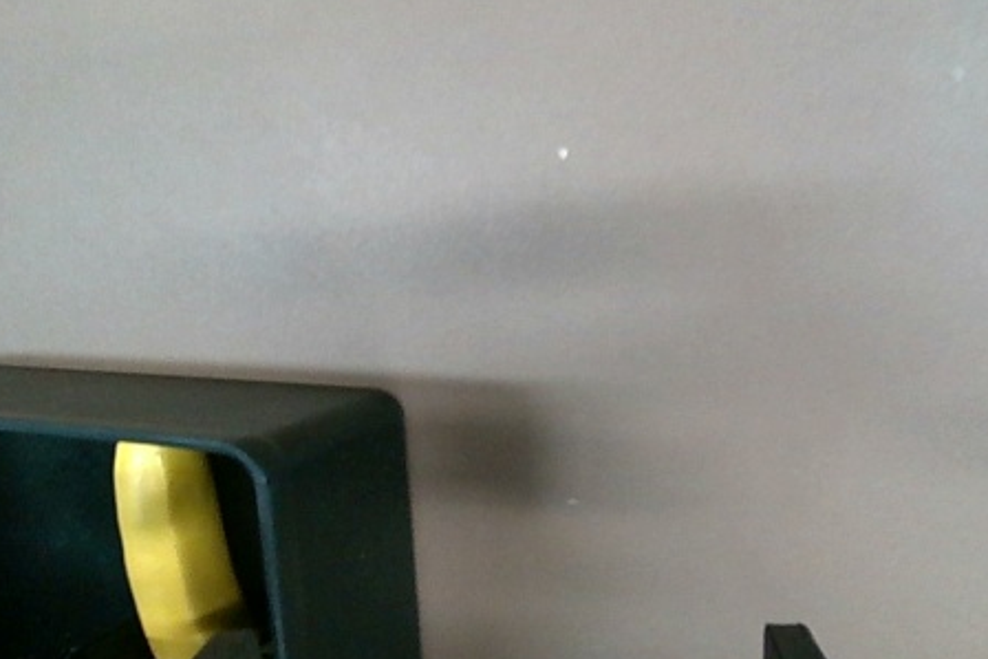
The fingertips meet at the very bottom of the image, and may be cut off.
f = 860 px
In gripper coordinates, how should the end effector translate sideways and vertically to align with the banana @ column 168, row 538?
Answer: Left 16.2 centimetres; down 5.4 centimetres.
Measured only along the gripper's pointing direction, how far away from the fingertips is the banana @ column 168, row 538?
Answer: 20.3 centimetres.
